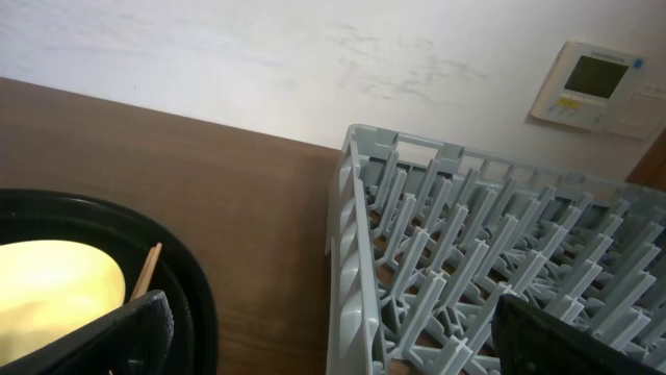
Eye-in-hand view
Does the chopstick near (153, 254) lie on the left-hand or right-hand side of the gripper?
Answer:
left
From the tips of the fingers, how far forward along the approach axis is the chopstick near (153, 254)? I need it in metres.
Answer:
0.174
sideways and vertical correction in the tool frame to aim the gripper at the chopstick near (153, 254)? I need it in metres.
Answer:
left by 0.158 and down by 0.108
